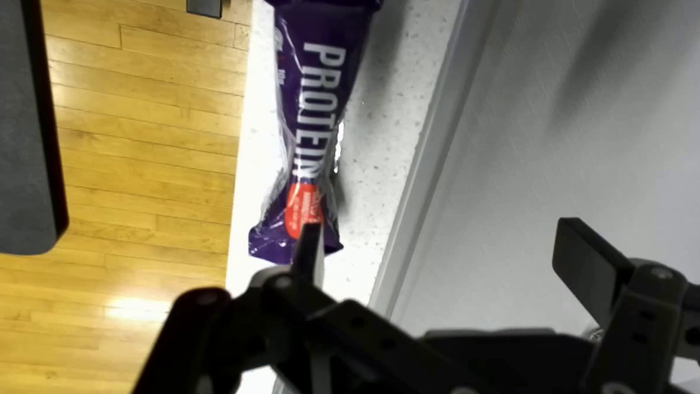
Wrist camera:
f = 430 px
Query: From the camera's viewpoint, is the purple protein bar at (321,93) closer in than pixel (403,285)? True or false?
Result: true
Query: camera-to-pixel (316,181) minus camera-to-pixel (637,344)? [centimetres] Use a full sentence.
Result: In this image, pixel (316,181) is behind pixel (637,344) by roughly 11.2 cm.
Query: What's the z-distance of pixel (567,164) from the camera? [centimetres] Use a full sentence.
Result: The distance between the camera and pixel (567,164) comes out to 22.7 cm.
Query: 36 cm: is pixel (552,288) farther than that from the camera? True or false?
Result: false
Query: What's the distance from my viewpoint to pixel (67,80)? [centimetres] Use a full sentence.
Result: The distance between the lens and pixel (67,80) is 106.2 cm.
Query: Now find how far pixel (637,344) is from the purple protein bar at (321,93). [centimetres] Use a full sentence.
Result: Pixel (637,344) lies at a distance from the purple protein bar at (321,93) of about 13.6 cm.
